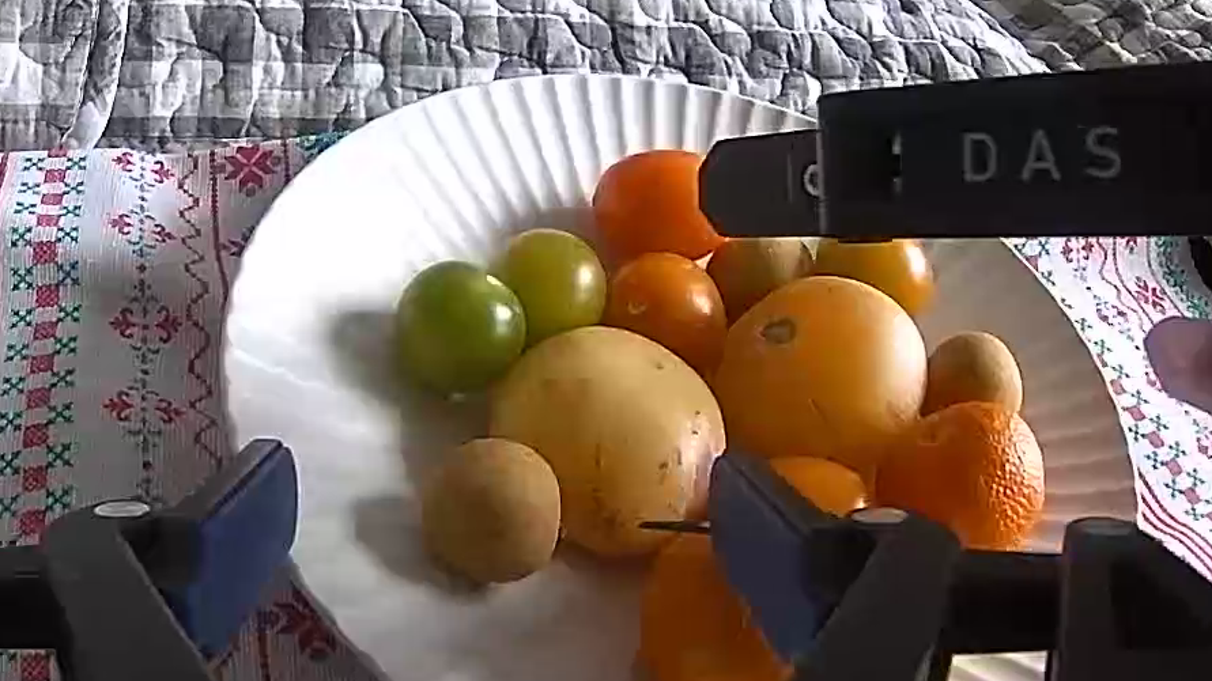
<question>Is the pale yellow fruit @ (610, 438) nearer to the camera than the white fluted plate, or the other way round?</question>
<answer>The nearer one is the pale yellow fruit.</answer>
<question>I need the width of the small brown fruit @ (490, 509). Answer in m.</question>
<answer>Approximately 0.025 metres.</answer>
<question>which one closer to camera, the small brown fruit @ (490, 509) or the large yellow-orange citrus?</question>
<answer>Pretty sure it's the small brown fruit.</answer>
